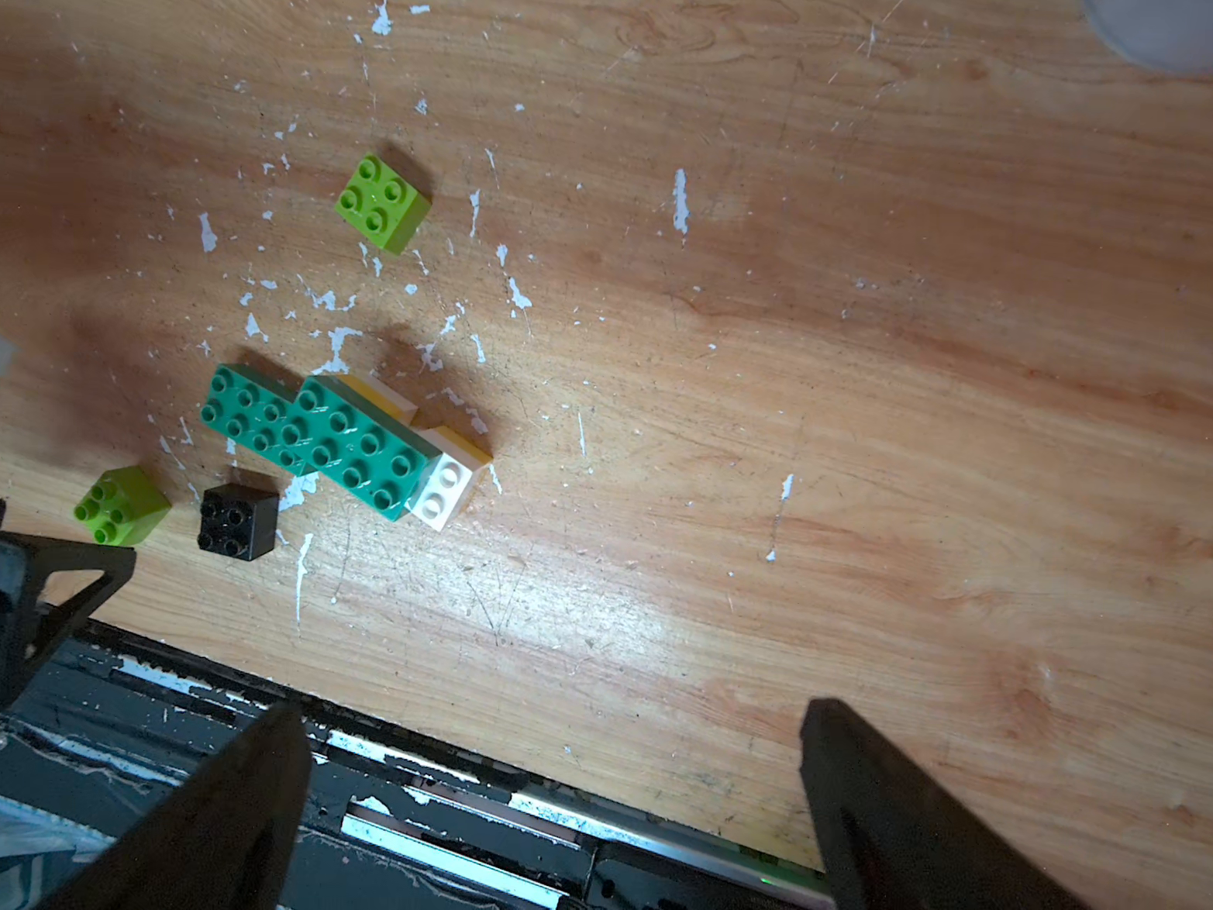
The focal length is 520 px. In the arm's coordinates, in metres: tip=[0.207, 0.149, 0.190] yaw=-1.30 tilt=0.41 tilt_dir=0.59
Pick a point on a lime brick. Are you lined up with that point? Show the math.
Lime brick: at (122, 508)
Where the gripper would land: (603, 510)
Offset right in the picture ≈ -0.256 m
Offset up in the picture ≈ -0.003 m
Picture right, in the arm's axes = (cos(yaw), sin(yaw)) = (cos(-1.30), sin(-1.30)) = (0.267, -0.964)
Picture up, in the arm's axes = (-sin(yaw), cos(yaw)) = (0.964, 0.267)
Move = offset right × picture right + offset up × picture up = -0.256 × (0.267, -0.964) + (-0.003) × (0.964, 0.267) = (-0.071, 0.246) m
Goal = tip + move = (0.207, 0.149) + (-0.071, 0.246) = (0.136, 0.395) m
Distance to move = √((-0.071)² + 0.246²) = 0.256 m
Lined up (within 0.02 m)? 0.256 ≥ 0.02, so no
